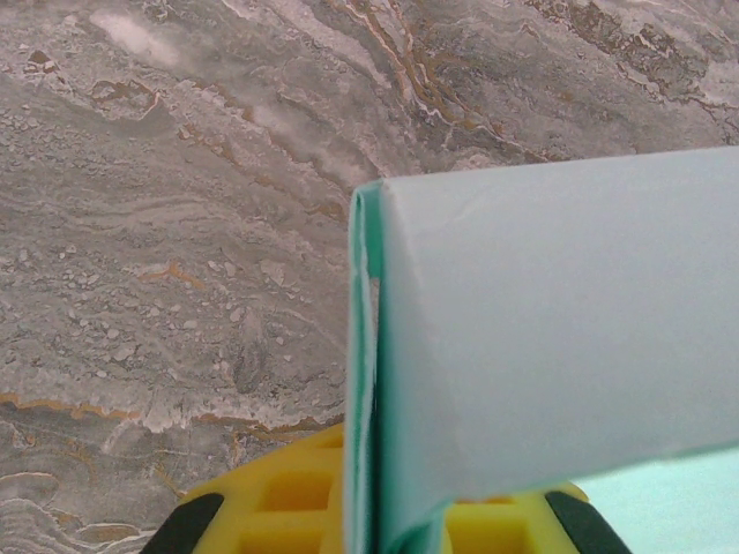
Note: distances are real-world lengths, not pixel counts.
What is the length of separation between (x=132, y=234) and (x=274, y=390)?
0.246ft

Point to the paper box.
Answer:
(555, 334)

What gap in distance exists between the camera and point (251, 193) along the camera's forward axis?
6.87 inches

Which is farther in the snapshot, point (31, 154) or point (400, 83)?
point (400, 83)

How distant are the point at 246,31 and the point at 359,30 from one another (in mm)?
50

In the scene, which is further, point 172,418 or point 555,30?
point 555,30

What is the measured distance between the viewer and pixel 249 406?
0.160 meters

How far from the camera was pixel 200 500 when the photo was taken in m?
0.062

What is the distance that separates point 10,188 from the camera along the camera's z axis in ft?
0.496

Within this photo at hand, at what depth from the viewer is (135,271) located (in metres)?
0.158

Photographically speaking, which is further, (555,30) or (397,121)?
(555,30)

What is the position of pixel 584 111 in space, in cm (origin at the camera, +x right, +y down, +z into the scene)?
(10.8, -8.6, 23.2)

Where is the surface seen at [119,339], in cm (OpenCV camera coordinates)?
(-8.7, 2.1, 15.2)

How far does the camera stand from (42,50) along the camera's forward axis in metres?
0.162

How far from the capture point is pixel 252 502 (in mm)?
61

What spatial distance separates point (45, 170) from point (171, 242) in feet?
0.158

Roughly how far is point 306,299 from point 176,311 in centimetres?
4.6

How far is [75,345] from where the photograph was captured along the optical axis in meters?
0.148
